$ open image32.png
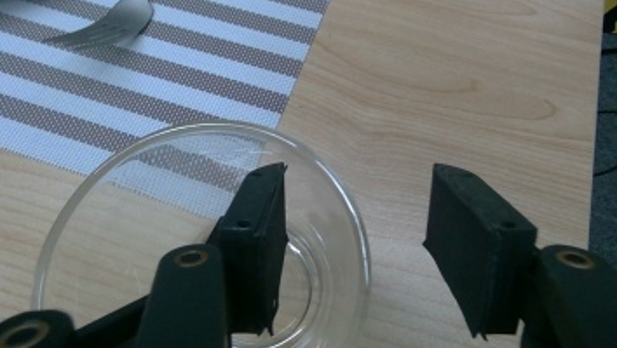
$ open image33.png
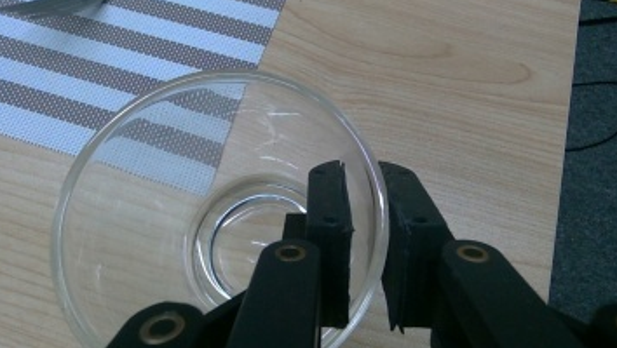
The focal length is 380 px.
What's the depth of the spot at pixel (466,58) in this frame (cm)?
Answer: 19.0 cm
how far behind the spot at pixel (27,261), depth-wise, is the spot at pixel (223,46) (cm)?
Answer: 2.7 cm
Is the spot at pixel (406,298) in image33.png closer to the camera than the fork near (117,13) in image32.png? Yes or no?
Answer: yes
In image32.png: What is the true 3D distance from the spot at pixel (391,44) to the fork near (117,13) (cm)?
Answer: 15.3 cm
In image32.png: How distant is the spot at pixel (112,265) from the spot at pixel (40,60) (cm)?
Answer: 12.1 cm
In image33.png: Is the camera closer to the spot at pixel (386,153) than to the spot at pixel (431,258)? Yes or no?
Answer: no
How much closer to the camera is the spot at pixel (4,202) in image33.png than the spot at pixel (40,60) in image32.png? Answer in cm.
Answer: 3.1 cm
